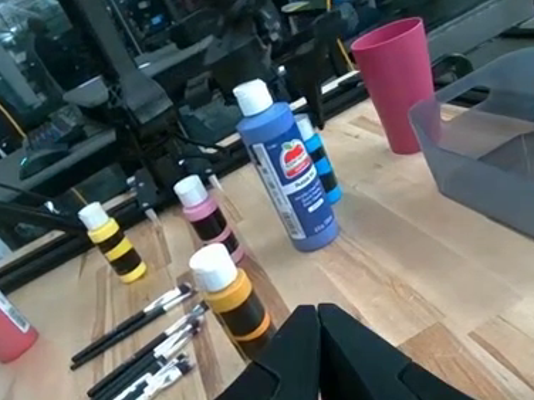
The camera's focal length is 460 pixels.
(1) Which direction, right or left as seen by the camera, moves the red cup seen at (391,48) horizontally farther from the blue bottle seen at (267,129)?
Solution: Right.
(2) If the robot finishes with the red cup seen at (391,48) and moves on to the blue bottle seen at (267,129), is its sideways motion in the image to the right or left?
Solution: Left.
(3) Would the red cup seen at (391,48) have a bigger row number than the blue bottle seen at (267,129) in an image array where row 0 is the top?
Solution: No.
